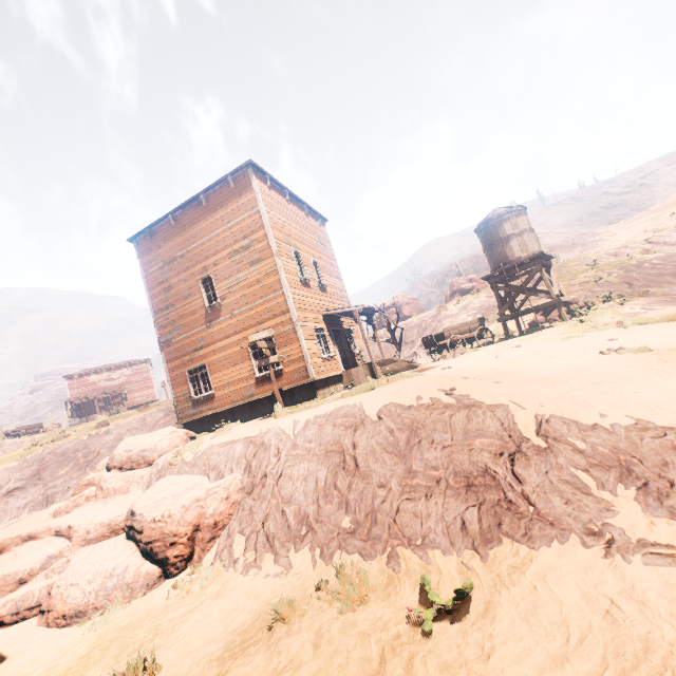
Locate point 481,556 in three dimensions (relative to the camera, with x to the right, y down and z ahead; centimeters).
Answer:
(191, 291, 451)

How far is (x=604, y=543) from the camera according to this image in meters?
3.93

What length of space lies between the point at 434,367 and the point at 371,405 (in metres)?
7.20

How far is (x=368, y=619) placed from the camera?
14.0 ft

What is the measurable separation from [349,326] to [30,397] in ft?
282

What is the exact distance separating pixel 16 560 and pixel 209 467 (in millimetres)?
5020

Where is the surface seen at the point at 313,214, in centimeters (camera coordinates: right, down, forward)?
(-156, -774, 2125)

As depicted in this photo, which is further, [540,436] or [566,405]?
[566,405]

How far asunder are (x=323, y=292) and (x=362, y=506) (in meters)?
13.7

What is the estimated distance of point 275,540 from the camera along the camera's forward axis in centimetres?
663

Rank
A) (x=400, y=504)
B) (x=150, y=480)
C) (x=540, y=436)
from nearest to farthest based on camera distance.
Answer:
(x=540, y=436) < (x=400, y=504) < (x=150, y=480)

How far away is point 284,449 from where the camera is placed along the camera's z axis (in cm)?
816

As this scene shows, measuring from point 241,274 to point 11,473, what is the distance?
3103 centimetres

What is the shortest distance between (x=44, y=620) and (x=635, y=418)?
37.4ft

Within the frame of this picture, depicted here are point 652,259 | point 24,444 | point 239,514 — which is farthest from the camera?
point 24,444

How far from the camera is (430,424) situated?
652 cm

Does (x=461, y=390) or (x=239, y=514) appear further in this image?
(x=239, y=514)

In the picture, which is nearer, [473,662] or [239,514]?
[473,662]

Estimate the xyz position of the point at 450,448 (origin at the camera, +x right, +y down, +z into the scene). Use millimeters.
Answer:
(1973, 1936, 5930)

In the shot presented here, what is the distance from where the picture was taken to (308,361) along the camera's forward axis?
14281 millimetres

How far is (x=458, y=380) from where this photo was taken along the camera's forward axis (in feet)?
24.9

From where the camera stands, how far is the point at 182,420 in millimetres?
16891

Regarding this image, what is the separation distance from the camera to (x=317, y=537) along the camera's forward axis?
612 centimetres
